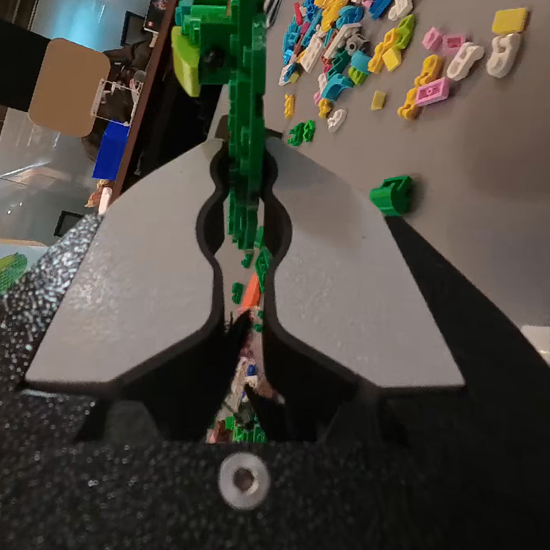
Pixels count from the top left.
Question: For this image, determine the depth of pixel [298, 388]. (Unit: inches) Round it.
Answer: 3 inches

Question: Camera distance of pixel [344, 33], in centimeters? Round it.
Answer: 24 centimeters

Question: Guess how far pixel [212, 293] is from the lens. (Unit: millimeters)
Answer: 79 millimeters

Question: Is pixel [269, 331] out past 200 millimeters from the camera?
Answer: nope

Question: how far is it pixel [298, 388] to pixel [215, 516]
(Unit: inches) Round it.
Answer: 1 inch

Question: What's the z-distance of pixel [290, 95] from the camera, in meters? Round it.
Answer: 0.34 meters

